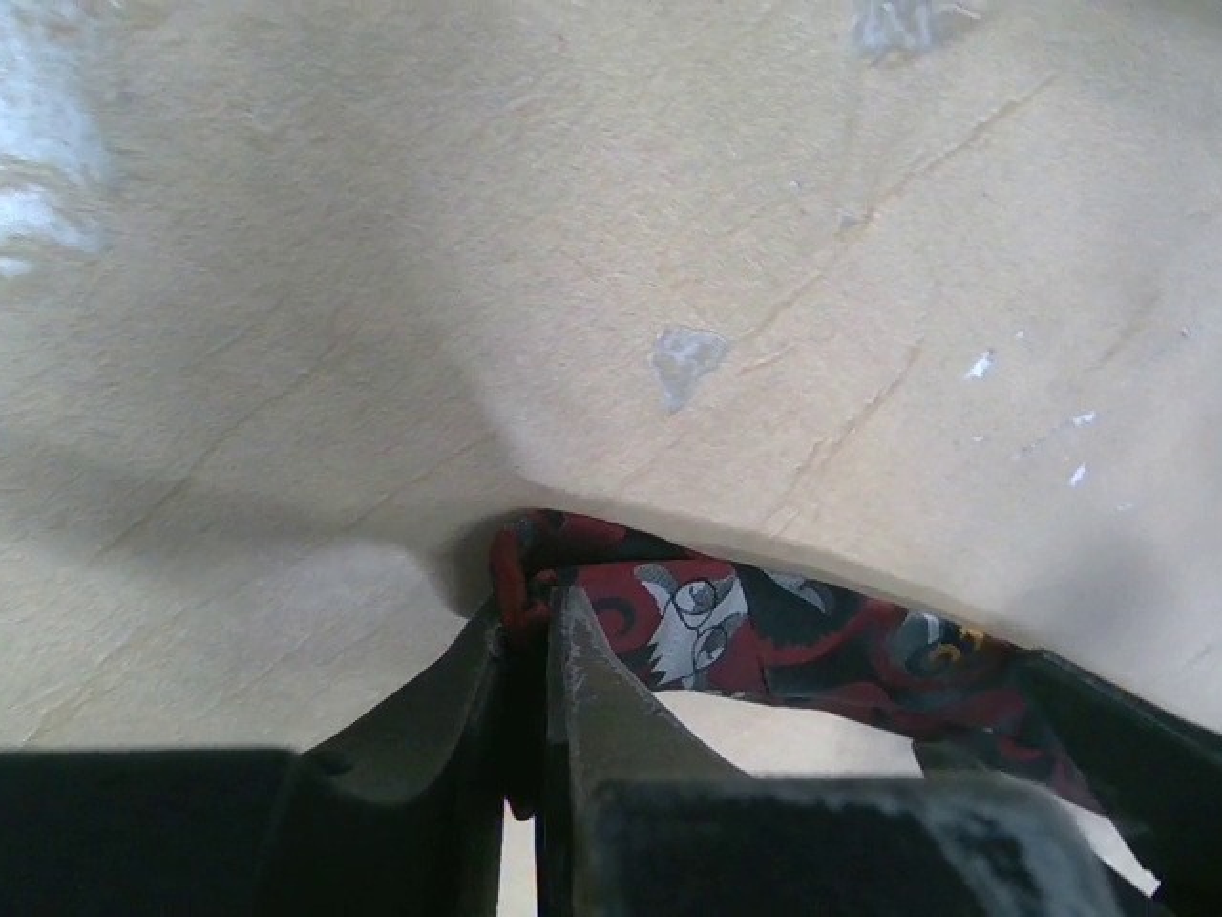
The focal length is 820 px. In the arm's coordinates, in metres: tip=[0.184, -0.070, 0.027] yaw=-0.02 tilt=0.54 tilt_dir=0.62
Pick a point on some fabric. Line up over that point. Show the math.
Fabric: at (726, 629)
Where the gripper would land: (509, 557)
Gap right in the image ≈ 0.051 m
Gap up in the image ≈ -0.033 m
Image right, in the arm's axes = (cos(yaw), sin(yaw)) = (cos(-0.02), sin(-0.02)) = (1.000, -0.020)
Image up, in the arm's axes = (-sin(yaw), cos(yaw)) = (0.020, 1.000)
Move = gap right * image right + gap up * image up = 0.051 * (1.000, -0.020) + (-0.033) * (0.020, 1.000) = (0.050, -0.034) m
New position = tip + move = (0.184, -0.070) + (0.050, -0.034) = (0.234, -0.104) m
Length of the move = sqrt(0.050^2 + (-0.034)^2) = 0.060 m
Lined up to begin with (within 0.02 m)? 0.060 >= 0.02, so no
